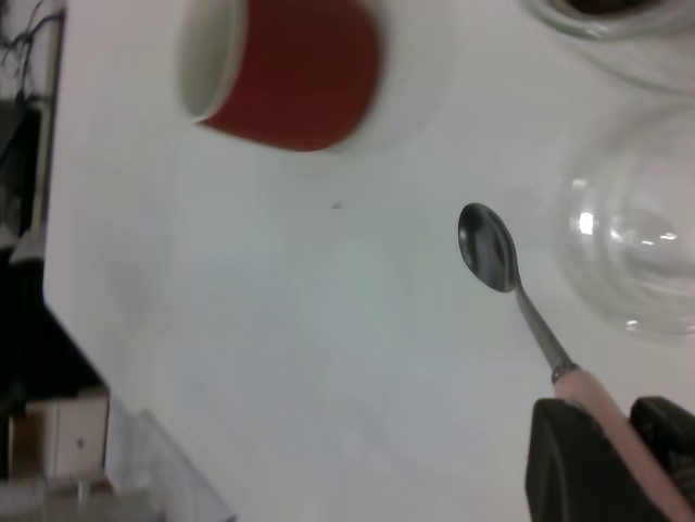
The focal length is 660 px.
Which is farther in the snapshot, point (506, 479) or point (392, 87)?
point (392, 87)

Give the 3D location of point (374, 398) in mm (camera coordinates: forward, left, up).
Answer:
(364, -18, -73)

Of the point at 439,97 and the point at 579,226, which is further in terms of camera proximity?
the point at 439,97

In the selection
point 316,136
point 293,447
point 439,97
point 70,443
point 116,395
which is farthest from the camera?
point 70,443

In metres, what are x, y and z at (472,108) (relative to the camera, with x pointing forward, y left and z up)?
(0.313, -0.062, 0.075)

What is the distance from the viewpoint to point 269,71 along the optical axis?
12.97 inches

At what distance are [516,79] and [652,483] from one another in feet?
0.70

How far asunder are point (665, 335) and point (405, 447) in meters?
0.15

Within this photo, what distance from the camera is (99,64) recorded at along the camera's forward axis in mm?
775

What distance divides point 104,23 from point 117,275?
291 millimetres

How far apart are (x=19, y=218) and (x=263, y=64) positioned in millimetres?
1294

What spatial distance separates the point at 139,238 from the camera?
0.66 metres

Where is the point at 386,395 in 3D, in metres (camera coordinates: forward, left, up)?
(0.356, -0.024, -0.069)

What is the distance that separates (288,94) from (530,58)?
12.3 cm

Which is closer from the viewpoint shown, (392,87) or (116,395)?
(392,87)

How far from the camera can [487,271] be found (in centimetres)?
20.1

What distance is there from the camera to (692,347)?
22.8 centimetres

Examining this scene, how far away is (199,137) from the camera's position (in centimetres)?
55.4

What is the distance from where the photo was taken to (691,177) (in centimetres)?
23.0

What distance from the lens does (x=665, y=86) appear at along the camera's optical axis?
0.784 ft

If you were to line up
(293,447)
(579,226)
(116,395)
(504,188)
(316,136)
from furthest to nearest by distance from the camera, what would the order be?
(116,395) → (293,447) → (316,136) → (504,188) → (579,226)

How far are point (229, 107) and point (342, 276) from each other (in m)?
0.12

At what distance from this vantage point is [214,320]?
1.724 ft
